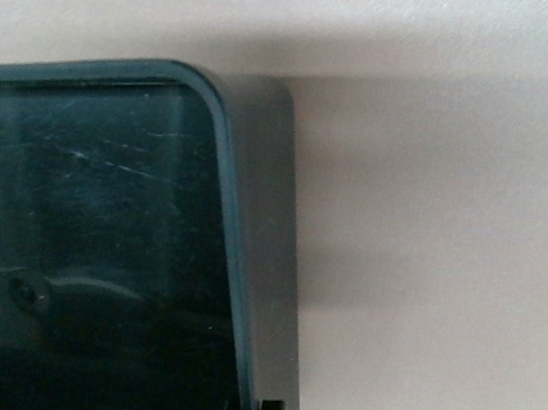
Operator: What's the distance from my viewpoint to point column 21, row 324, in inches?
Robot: 10.3 in
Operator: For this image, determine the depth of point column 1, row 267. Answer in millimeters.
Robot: 252 mm
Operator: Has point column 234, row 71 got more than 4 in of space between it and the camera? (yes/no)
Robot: yes
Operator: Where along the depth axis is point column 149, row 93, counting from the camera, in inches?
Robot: 8.2 in
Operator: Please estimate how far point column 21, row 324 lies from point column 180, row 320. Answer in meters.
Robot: 0.090 m
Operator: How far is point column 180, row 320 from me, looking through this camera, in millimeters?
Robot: 245 mm
